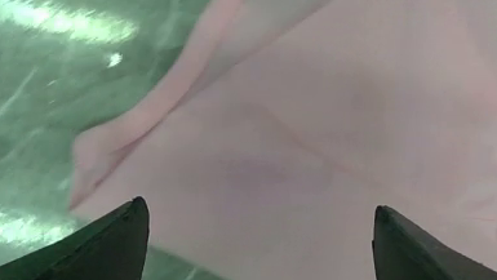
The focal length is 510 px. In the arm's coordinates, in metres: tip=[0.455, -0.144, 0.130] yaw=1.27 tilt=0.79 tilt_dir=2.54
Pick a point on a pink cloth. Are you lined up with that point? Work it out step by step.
Pink cloth: at (443, 35)
Going straight down, the gripper lands at: (205, 161)
Offset right in the image ~ 0.130 m
Offset up in the image ~ 0.067 m
Image right, in the arm's axes = (cos(yaw), sin(yaw)) = (cos(1.27), sin(1.27)) = (0.296, 0.955)
Image up, in the arm's axes = (-sin(yaw), cos(yaw)) = (-0.955, 0.296)
Move = offset right * image right + offset up * image up = 0.130 * (0.296, 0.955) + 0.067 * (-0.955, 0.296) = (-0.026, 0.144) m
New position = tip + move = (0.455, -0.144) + (-0.026, 0.144) = (0.429, 0.000) m
Distance to move = sqrt((-0.026)**2 + 0.144**2) = 0.146 m
Lined up (within 0.02 m)? 0.146 >= 0.02, so no
